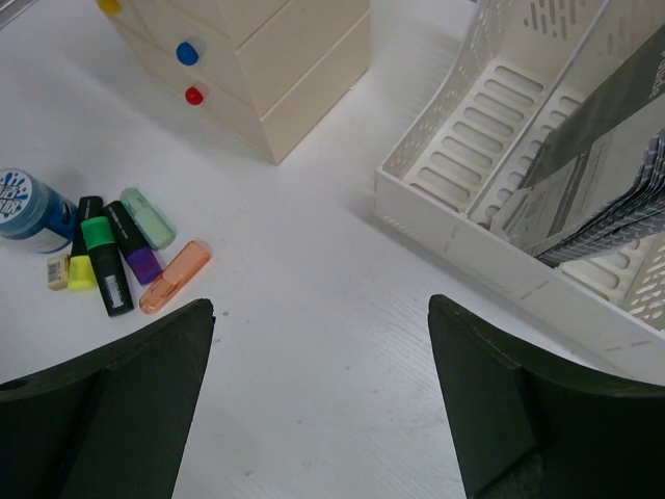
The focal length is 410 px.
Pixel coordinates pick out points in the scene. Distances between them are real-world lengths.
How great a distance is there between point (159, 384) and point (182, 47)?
13.42 inches

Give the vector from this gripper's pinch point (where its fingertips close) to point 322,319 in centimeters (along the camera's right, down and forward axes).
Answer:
(-0.6, 4.5, 24.3)

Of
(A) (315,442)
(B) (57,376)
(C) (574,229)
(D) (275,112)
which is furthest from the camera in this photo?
(D) (275,112)

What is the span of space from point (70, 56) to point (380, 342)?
542mm

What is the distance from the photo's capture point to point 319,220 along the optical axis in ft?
1.405

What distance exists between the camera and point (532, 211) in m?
0.363

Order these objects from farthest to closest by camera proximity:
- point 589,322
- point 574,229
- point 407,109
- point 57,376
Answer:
point 407,109
point 589,322
point 574,229
point 57,376

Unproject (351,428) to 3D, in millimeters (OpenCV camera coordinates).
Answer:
(15, 154, 358)

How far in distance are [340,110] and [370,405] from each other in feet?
1.050

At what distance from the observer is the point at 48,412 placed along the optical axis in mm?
64

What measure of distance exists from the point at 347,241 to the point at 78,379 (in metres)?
0.349

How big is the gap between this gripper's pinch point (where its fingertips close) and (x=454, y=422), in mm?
59

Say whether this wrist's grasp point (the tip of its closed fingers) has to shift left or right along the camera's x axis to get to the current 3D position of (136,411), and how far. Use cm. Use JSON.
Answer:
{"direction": "left", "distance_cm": 4.0}

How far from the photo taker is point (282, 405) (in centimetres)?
36.8

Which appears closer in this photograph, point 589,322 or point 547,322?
point 589,322

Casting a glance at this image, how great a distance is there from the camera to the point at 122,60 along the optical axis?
526 millimetres

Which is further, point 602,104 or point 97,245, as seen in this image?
point 97,245

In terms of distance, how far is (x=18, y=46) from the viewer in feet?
1.799

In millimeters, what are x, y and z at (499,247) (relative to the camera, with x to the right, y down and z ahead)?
(129, -4, 321)

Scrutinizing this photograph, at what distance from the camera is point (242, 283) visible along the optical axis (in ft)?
1.348

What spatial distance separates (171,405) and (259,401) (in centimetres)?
27.7

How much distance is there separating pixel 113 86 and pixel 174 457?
533mm

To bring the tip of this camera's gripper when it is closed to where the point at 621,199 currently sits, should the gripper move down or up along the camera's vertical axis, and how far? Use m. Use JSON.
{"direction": "up", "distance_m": 0.049}

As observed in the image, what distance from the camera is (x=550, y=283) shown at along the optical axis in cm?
31.3

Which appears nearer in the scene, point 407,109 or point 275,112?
point 275,112

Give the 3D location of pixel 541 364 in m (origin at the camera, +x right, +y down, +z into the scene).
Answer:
(0.042, 0.023, 0.083)

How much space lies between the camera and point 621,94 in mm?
309
